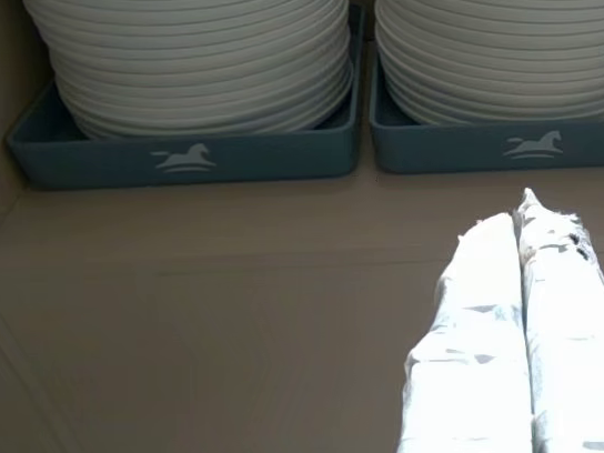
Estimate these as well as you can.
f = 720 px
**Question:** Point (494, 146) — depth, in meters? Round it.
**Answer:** 0.52 m.

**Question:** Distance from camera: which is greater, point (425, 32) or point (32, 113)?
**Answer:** Point (32, 113).

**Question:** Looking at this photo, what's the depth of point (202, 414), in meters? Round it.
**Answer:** 0.60 m.

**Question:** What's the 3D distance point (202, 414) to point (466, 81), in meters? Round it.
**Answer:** 0.34 m.

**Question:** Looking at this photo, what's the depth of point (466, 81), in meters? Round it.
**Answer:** 0.51 m.

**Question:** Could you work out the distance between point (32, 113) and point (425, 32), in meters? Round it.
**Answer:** 0.31 m.

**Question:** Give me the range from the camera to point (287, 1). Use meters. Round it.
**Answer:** 0.53 m.

